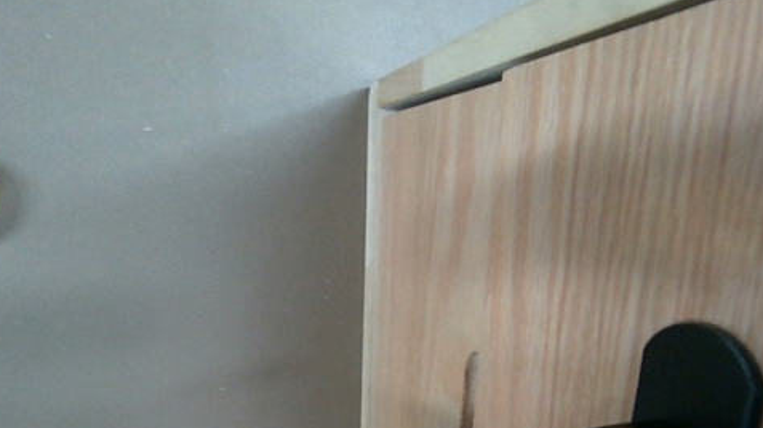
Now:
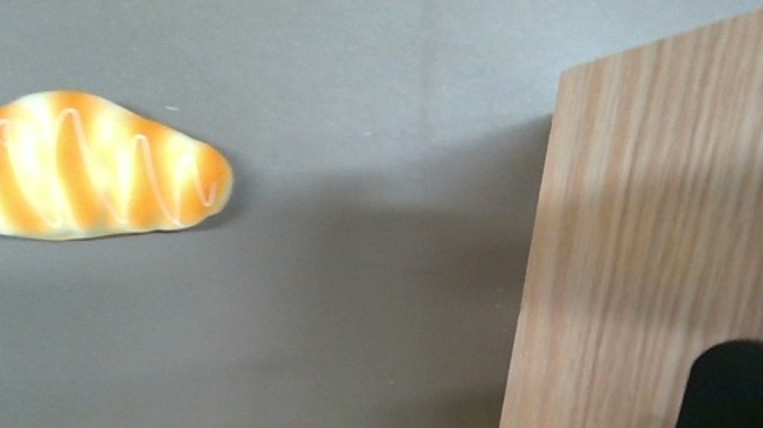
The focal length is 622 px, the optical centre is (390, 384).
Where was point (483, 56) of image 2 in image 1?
[266, 35]
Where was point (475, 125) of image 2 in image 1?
[270, 109]
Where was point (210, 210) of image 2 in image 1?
out of view
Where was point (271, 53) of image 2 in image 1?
[20, 48]
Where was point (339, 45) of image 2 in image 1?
[99, 35]
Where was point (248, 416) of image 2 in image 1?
out of view
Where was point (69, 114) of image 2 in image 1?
out of view
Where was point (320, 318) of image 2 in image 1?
[130, 328]
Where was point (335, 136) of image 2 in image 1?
[112, 134]
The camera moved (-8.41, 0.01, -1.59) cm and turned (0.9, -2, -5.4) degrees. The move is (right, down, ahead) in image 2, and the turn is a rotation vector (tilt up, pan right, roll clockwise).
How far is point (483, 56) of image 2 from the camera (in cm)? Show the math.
In image 1: (266, 35)
Lens distortion: small
Corrected for the turn = (266, 35) rotated by (-0.9, 2, 5.4) degrees = (322, 41)
Shift in x = 322 - 483 = -161 px
Pixels from centre = 322 - 390 = -68 px
Depth = (focal length × move right - pixels from centre × move ahead) / shift = (622 × (-8.41) - (-68) × (-1.59)) / (-161) = (-5231.02 - 108.12) / (-161) = -5339.14 / (-161) = 33.2 cm
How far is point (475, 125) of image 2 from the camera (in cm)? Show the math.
In image 1: (270, 109)
Lens distortion: small
Corrected for the turn = (270, 109) rotated by (-0.9, 2, 5.4) degrees = (319, 113)
Shift in x = 319 - 475 = -156 px
Pixels from centre = 319 - 390 = -71 px
Depth = (focal length × move right - pixels from centre × move ahead) / shift = (622 × (-8.41) - (-71) × (-1.59)) / (-156) = (-5231.02 - 112.89) / (-156) = -5343.91 / (-156) = 34.3 cm
